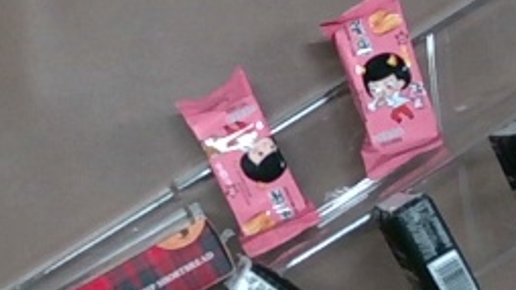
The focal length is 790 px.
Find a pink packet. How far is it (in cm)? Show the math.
Pixel: (271, 207)
Edges: (210, 96), (285, 240)
Span in the image = √((285 - 210)² + (240 - 96)²) = 162 px
Real span ≈ 11.4 cm
Distance from the camera = focal length · real span / span in the image = 790 · 11.4 / 162 = 55.6 cm
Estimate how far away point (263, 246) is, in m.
0.553
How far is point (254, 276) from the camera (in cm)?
46.7
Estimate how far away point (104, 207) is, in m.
0.609
